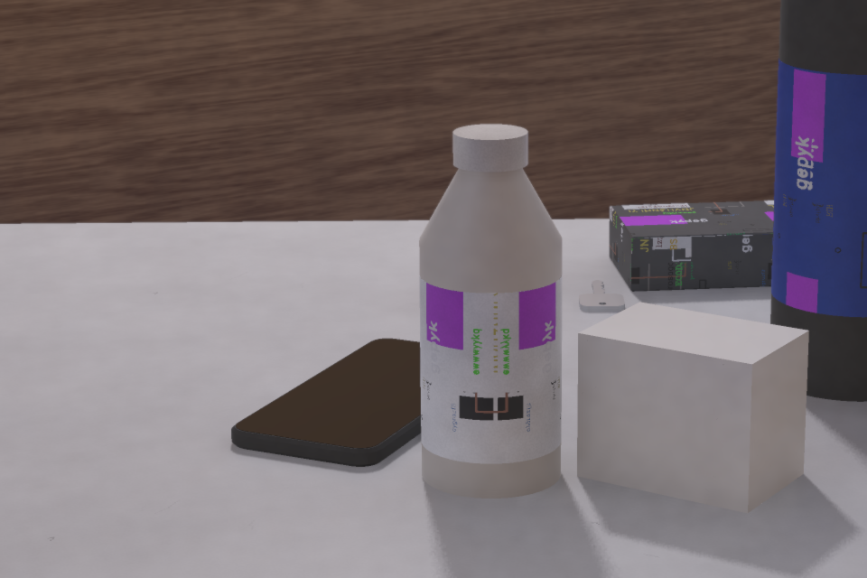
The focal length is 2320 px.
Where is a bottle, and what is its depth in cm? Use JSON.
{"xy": [490, 325], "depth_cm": 92.0}
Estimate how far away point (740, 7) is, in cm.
384.9
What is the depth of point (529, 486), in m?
0.943
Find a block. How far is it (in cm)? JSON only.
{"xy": [692, 405], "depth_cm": 92.4}
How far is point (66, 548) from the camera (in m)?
0.894
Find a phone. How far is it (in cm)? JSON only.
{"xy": [344, 409], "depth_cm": 102.3}
